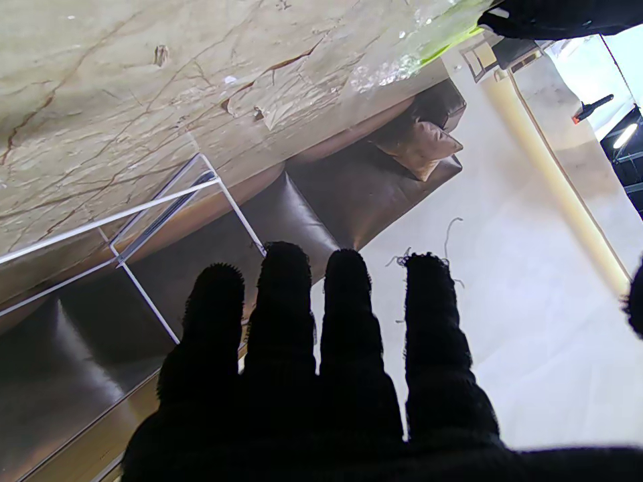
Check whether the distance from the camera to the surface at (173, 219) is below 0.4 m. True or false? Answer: False
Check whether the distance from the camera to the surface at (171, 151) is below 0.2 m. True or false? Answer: False
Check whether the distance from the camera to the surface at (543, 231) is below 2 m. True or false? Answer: True
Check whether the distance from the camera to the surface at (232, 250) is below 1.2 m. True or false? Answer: True
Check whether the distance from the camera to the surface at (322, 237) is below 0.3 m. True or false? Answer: False
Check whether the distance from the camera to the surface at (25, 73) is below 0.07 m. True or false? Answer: False
